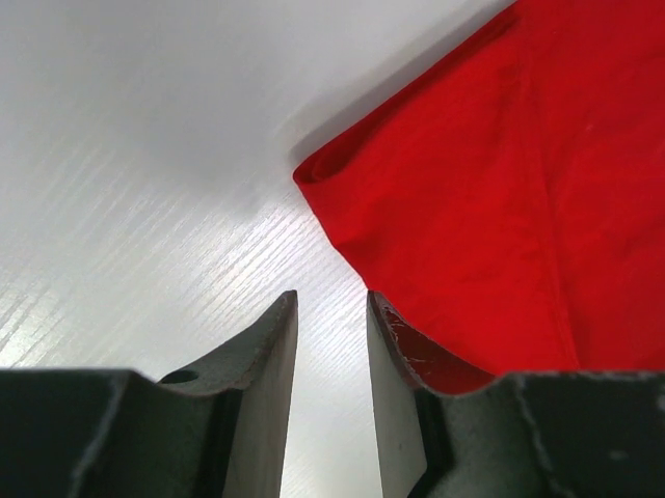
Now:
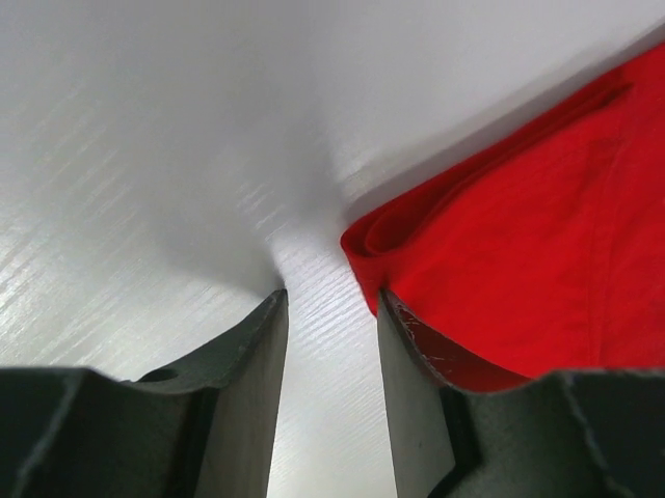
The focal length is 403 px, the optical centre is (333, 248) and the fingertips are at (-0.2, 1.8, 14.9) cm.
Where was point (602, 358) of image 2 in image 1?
[563, 289]
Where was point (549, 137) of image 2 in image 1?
[457, 69]
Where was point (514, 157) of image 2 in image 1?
[430, 90]
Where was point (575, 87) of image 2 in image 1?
[476, 25]
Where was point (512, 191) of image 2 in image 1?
[437, 123]
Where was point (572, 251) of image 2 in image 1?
[507, 179]
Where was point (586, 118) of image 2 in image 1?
[485, 48]
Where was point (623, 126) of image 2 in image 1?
[521, 52]
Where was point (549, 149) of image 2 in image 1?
[460, 81]
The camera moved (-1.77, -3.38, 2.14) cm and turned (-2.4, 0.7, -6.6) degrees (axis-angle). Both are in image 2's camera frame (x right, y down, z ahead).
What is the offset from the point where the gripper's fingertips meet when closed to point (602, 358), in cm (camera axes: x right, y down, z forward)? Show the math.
Same point in image 1: (563, 289)
Lens distortion: small
Without the rotation = (563, 289) rotated by (2.4, -0.7, 6.6) degrees = (550, 297)
Parallax in y = 297 - 358 = -61 px
Pixels from centre = 297 - 248 = 49 px
Depth = (focal length * move down - pixels from centre * move ahead) / parallax = (403 * (-3.38) - 49 * 2.14) / (-61) = (-1362.14 - 104.86) / (-61) = -1467 / (-61) = 24.0 cm
Right of the camera ~ 16.4 cm
Down from the camera ~ 6.7 cm
From the fingertips = (right, down, depth) - fingertips = (16.4, 6.7, 24.0) - (-0.2, 1.8, 14.9) = (16.6, 4.9, 9.1) cm
If I closed now, would that point be between the fingertips? no
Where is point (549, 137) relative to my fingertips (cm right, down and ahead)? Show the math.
Same point in image 1: (457, 69)
Lens distortion: small
Without the rotation = (457, 69) rotated by (2.4, -0.7, 6.6) degrees = (475, 65)
Parallax in x = 475 - 549 = -74 px
Pixels from centre = 475 - 333 = 142 px
Depth = (focal length * move right - pixels from centre * move ahead) / parallax = (403 * (-1.77) - 142 * 2.14) / (-74) = (-713.31 - 303.88) / (-74) = -1017.19 / (-74) = 13.7 cm
Right of the camera = (x - centre x) * depth / focal length = (549 - 333) * 13.7 / 403 = 7.3 cm
Down from the camera = (y - centre y) * depth / focal length = (137 - 248) * 13.7 / 403 = -3.8 cm
From the fingertips = (right, down, depth) - fingertips = (7.3, -3.8, 13.7) - (-0.2, 1.8, 14.9) = (7.5, -5.6, -1.2) cm
If I closed now, would that point be between the fingertips? no
